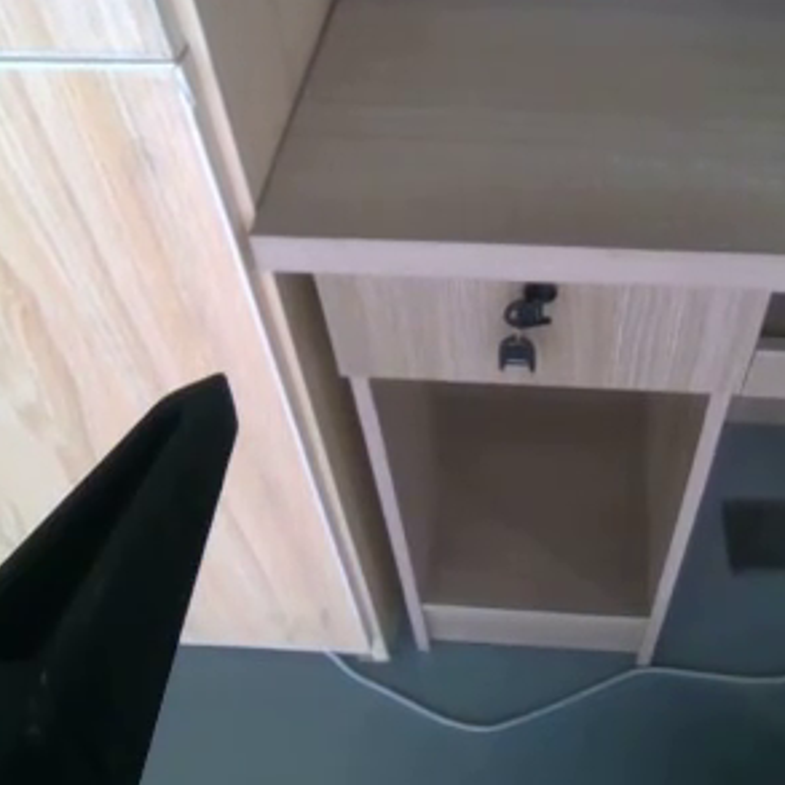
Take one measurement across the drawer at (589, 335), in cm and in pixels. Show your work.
Actual size ≈ 29.3 cm
Edge pixels: (331, 324), (754, 343)
Size in the image = sqrt((754 - 331)^2 + (343 - 324)^2) = 423 px
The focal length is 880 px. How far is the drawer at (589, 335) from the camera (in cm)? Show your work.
Depth = focal length * actual size / size in the image = 880 * 29.3 / 423 = 61.0 cm
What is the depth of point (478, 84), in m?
0.626
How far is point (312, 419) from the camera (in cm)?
68.9
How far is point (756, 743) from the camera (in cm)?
105.3
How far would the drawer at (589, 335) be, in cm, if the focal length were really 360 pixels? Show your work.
Depth = focal length * actual size / size in the image = 360 * 29.3 / 423 = 24.9 cm
